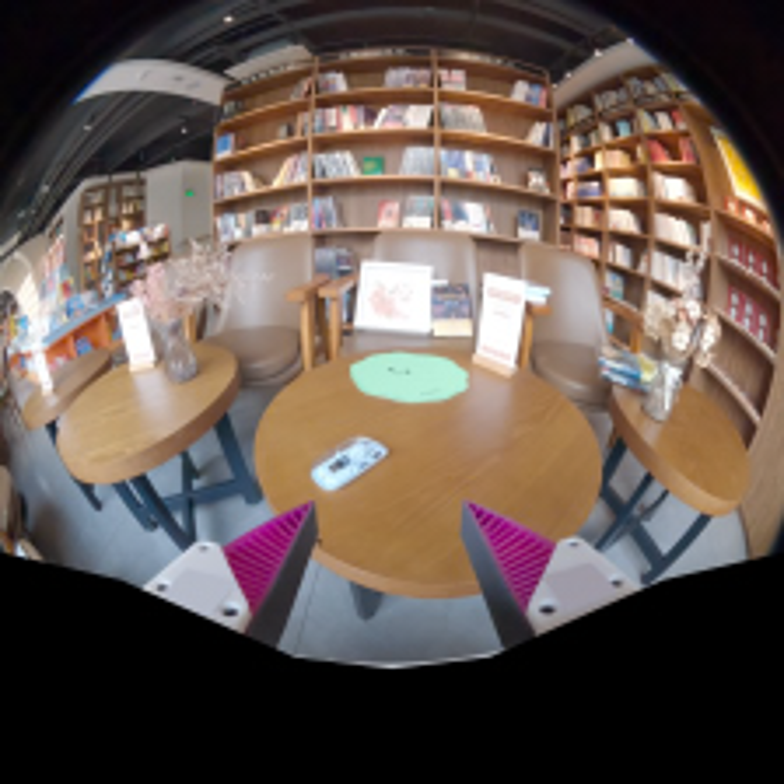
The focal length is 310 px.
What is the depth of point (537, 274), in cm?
116.5
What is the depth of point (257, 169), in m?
1.83
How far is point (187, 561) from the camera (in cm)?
7.8
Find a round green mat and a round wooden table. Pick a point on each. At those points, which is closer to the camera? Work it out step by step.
Round green mat: pixel (411, 379), depth ≈ 63.9 cm
Round wooden table: pixel (456, 474), depth ≈ 41.1 cm
Compare the depths: 41.1 < 63.9
Answer: round wooden table
